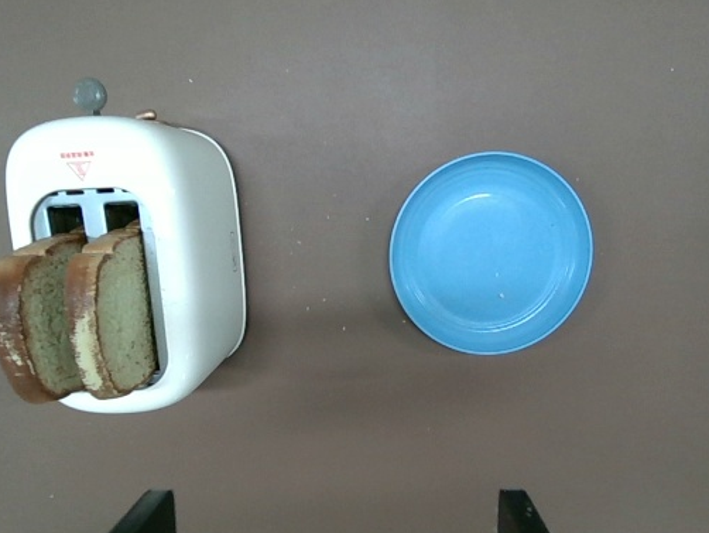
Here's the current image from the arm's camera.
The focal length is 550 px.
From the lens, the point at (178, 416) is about 59 centimetres away.
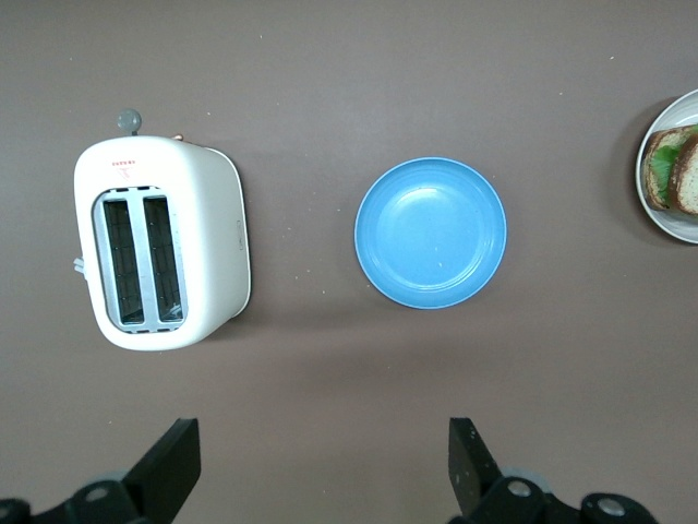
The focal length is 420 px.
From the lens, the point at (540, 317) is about 59 centimetres away.
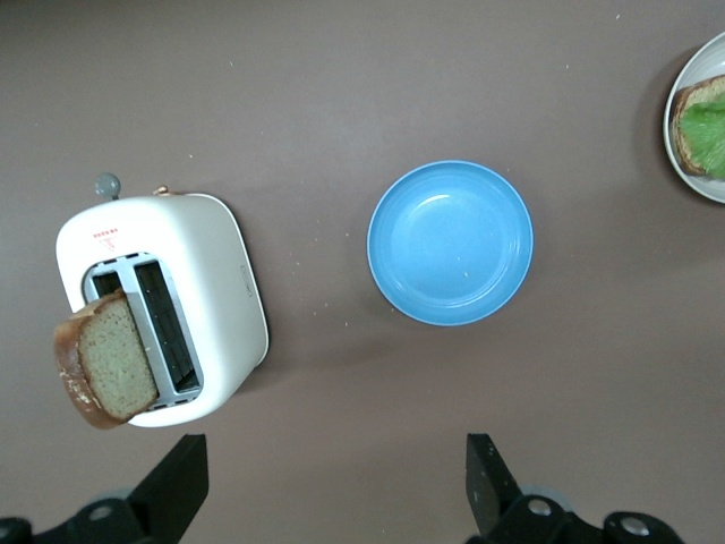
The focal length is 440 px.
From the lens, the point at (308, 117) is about 53 centimetres away.
